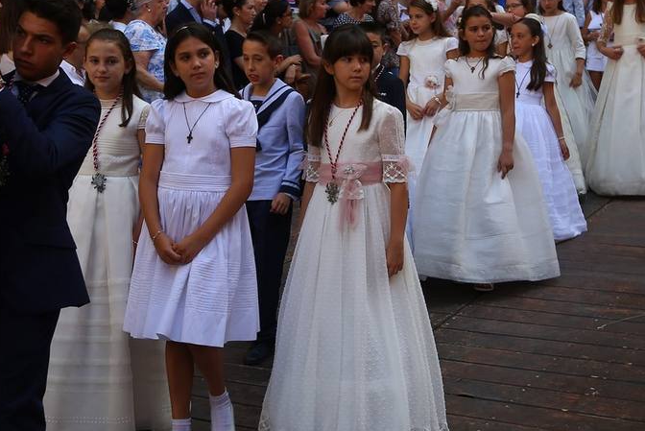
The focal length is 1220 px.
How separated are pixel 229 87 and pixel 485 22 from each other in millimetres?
2699

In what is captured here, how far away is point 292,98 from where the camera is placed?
6.61 m

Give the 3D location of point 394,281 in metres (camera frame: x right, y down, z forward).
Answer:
(0.31, 0.29, 5.41)

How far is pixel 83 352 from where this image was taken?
18.1 ft

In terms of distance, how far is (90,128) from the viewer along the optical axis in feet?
14.5

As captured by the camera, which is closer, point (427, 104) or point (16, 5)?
point (16, 5)

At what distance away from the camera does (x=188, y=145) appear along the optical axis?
17.6 ft

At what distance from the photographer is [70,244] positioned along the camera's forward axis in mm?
4453

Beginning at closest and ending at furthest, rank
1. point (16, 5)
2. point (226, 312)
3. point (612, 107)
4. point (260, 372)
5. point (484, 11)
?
point (16, 5) < point (226, 312) < point (260, 372) < point (484, 11) < point (612, 107)

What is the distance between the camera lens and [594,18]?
41.7 ft

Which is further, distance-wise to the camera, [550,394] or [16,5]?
[550,394]

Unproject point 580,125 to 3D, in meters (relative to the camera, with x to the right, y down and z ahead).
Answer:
(2.37, -0.83, 11.31)

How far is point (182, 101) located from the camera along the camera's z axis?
5.47 metres

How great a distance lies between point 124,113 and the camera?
566 centimetres

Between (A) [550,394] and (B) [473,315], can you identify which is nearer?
(A) [550,394]

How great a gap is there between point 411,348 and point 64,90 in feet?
6.31

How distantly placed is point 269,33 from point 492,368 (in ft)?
7.31

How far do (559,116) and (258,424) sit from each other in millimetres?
4568

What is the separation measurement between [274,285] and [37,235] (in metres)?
2.64

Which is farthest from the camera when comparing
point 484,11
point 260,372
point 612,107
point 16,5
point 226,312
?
point 612,107

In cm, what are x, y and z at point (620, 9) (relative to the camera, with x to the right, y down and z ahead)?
(259, -179, 1066)

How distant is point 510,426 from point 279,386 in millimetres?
1155

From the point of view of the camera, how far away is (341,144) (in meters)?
5.46
